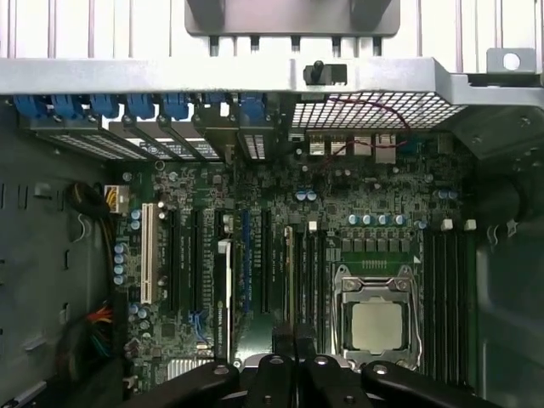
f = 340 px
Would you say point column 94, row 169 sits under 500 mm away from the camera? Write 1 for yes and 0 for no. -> 1
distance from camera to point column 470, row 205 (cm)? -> 30.0 cm.
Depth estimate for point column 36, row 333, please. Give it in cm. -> 21.1 cm.
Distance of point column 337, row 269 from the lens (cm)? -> 29.8 cm.
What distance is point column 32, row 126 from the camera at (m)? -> 0.193 m.
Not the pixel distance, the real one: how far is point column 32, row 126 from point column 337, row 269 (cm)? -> 24.6 cm.
